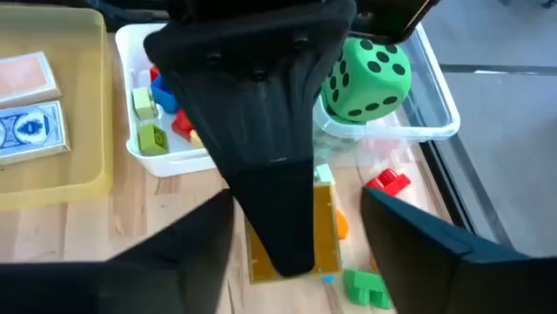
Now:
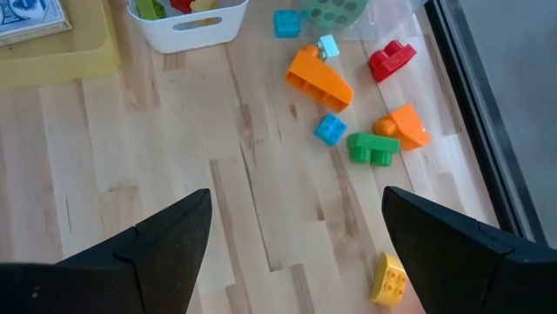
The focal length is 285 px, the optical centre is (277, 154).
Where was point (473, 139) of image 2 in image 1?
hidden
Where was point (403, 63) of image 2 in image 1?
[398, 191]
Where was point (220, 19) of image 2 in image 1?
hidden
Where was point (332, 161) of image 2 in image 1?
[327, 301]
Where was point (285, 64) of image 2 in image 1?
hidden
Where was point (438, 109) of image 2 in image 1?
hidden
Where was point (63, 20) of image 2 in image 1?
[63, 144]
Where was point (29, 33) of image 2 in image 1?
[25, 156]
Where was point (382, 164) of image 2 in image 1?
[383, 307]
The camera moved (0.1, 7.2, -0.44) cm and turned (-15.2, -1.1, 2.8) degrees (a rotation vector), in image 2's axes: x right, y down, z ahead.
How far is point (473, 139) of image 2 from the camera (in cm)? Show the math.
Match in image 1: hidden, so can't triangulate
Depth by eye ≈ 44.5 cm
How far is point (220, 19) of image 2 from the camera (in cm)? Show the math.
Match in image 1: hidden, so can't triangulate
Depth by eye ≈ 34.6 cm
